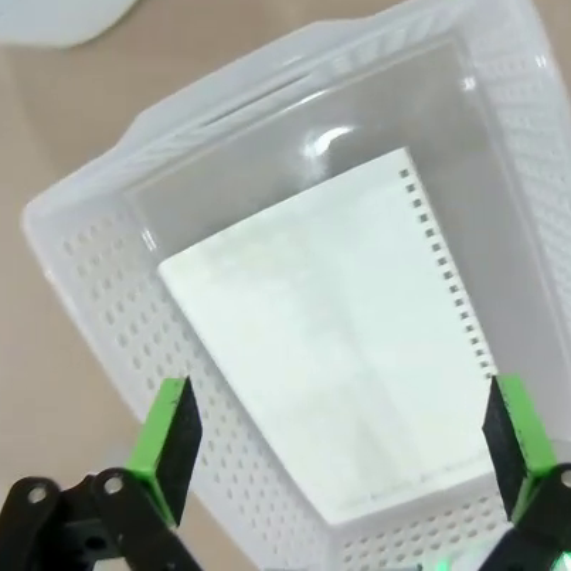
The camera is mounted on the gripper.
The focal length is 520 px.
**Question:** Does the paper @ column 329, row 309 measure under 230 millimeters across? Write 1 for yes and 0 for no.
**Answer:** 1

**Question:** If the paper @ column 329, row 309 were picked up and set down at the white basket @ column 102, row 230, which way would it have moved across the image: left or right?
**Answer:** Left.

